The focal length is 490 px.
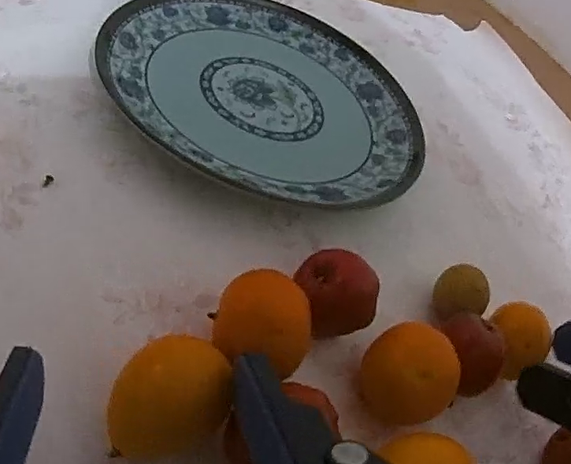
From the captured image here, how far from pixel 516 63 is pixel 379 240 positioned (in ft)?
1.191

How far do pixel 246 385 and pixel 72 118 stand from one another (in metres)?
0.148

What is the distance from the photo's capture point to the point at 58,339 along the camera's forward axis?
0.448 ft

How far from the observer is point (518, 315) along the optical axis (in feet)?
0.625

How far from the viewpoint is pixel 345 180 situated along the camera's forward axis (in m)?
0.226

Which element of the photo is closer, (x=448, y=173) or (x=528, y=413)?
(x=528, y=413)

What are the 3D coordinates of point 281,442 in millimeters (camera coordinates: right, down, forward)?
(1, 39, 85)

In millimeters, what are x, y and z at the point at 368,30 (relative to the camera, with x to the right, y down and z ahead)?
(76, -160, 367)

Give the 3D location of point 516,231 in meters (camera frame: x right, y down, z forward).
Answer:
(0.147, -0.001, 0.278)

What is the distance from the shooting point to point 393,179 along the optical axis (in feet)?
0.753

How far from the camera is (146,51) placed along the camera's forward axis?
232 mm

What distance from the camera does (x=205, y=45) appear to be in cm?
25.8

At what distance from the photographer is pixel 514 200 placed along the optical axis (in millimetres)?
298

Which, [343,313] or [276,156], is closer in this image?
[343,313]

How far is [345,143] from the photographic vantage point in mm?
247

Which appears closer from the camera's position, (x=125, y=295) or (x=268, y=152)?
(x=125, y=295)

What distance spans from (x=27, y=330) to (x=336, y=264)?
0.105 m

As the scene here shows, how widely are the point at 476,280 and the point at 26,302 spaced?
17.6 cm

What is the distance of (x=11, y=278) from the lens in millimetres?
141

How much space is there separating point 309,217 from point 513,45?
51.4cm

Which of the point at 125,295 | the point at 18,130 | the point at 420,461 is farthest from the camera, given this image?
the point at 18,130

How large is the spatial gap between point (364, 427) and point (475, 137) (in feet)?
0.772

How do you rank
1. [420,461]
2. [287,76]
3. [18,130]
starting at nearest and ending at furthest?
[420,461] < [18,130] < [287,76]
